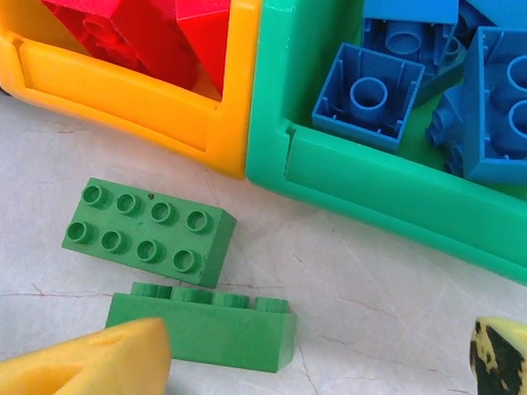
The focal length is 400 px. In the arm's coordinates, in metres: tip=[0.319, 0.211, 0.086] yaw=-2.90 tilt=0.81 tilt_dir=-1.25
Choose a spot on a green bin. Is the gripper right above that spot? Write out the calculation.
Green bin: pixel (400, 191)
Where the gripper would land: (334, 335)
Gap right in the picture ≈ 0.026 m
Gap up in the picture ≈ 0.045 m
Picture right, in the arm's axes = (cos(yaw), sin(yaw)) = (cos(-2.90), sin(-2.90)) = (-0.971, -0.239)
Picture up, in the arm's axes = (-sin(yaw), cos(yaw)) = (0.239, -0.971)
Move = gap right * picture right + gap up * picture up = 0.026 * (-0.971, -0.239) + 0.045 * (0.239, -0.971) = (-0.014, -0.050) m
Goal = tip + move = (0.319, 0.211) + (-0.014, -0.050) = (0.305, 0.161) m
Distance to move = sqrt((-0.014)^2 + (-0.050)^2) = 0.052 m
Lined up (within 0.02 m)? 0.052 >= 0.02, so no
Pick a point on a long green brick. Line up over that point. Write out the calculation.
Long green brick: pixel (200, 329)
Where the gripper would land: (334, 335)
Gap right in the picture ≈ -0.044 m
Gap up in the picture ≈ 0.003 m
Picture right, in the arm's axes = (cos(yaw), sin(yaw)) = (cos(-2.90), sin(-2.90)) = (-0.971, -0.239)
Picture up, in the arm's axes = (-sin(yaw), cos(yaw)) = (0.239, -0.971)
Move = gap right * picture right + gap up * picture up = -0.044 * (-0.971, -0.239) + 0.003 * (0.239, -0.971) = (0.043, 0.008) m
Goal = tip + move = (0.319, 0.211) + (0.043, 0.008) = (0.362, 0.219) m
Distance to move = sqrt(0.043^2 + 0.008^2) = 0.044 m
Lined up to begin with (within 0.02 m)? 0.044 >= 0.02, so no
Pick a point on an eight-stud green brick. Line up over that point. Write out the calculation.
Eight-stud green brick: pixel (149, 232)
Where the gripper would land: (334, 335)
Gap right in the picture ≈ -0.073 m
Gap up in the picture ≈ 0.040 m
Picture right, in the arm's axes = (cos(yaw), sin(yaw)) = (cos(-2.90), sin(-2.90)) = (-0.971, -0.239)
Picture up, in the arm's axes = (-sin(yaw), cos(yaw)) = (0.239, -0.971)
Move = gap right * picture right + gap up * picture up = -0.073 * (-0.971, -0.239) + 0.040 * (0.239, -0.971) = (0.080, -0.021) m
Goal = tip + move = (0.319, 0.211) + (0.080, -0.021) = (0.399, 0.190) m
Distance to move = sqrt(0.080^2 + (-0.021)^2) = 0.083 m
Lined up to begin with (within 0.02 m)? 0.083 >= 0.02, so no
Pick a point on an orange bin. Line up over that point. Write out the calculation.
Orange bin: pixel (123, 93)
Where the gripper would land: (334, 335)
Gap right in the picture ≈ -0.078 m
Gap up in the picture ≈ 0.090 m
Picture right, in the arm's axes = (cos(yaw), sin(yaw)) = (cos(-2.90), sin(-2.90)) = (-0.971, -0.239)
Picture up, in the arm's axes = (-sin(yaw), cos(yaw)) = (0.239, -0.971)
Move = gap right * picture right + gap up * picture up = -0.078 * (-0.971, -0.239) + 0.090 * (0.239, -0.971) = (0.097, -0.069) m
Goal = tip + move = (0.319, 0.211) + (0.097, -0.069) = (0.416, 0.142) m
Distance to move = sqrt(0.097^2 + (-0.069)^2) = 0.119 m
Lined up to begin with (within 0.02 m)? 0.119 >= 0.02, so no
